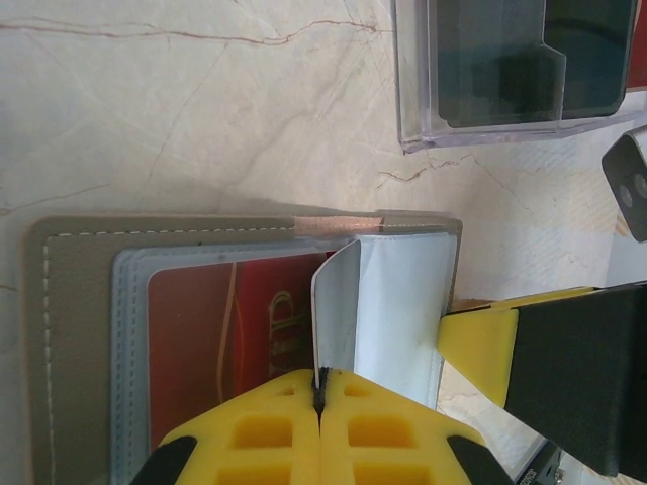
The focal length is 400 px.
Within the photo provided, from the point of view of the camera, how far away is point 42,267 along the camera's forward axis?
0.071m

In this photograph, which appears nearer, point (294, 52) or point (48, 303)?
point (48, 303)

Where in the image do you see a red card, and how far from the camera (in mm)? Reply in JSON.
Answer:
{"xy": [202, 333], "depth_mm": 92}

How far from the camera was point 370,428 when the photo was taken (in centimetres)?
7.0

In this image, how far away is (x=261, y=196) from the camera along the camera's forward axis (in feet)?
0.335

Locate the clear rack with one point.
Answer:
(414, 102)

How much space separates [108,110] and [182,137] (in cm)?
1.5

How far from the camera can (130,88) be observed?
0.076m

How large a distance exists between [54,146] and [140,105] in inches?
0.69

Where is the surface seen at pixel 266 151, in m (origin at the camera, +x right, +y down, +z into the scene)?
(-0.013, -0.024, 0.101)

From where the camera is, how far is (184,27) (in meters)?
0.082

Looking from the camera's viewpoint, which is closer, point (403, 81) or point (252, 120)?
point (252, 120)

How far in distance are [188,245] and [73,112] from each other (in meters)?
0.033

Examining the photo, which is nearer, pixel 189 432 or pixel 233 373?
pixel 189 432

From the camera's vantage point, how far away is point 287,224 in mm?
110

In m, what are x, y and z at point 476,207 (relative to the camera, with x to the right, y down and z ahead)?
(0.078, -0.018, 0.193)

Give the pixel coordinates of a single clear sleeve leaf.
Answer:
(340, 303)

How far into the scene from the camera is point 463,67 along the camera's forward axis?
5.35 inches

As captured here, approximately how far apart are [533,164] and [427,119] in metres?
0.126

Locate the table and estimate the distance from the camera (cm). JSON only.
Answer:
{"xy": [152, 102], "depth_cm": 8.0}

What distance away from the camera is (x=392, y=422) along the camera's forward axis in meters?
0.069
